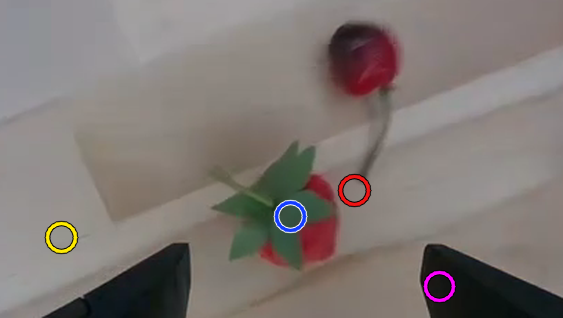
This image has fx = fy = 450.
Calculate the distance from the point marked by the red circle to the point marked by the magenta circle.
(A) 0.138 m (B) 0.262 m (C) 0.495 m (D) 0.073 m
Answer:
D
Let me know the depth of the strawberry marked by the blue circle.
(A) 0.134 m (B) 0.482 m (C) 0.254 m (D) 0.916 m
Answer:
A
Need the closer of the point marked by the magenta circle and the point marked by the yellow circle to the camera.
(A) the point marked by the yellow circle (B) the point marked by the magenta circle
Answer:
B
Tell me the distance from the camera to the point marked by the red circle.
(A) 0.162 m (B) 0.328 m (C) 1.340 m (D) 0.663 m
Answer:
A
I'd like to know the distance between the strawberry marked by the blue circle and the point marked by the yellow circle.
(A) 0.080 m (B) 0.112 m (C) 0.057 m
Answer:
A
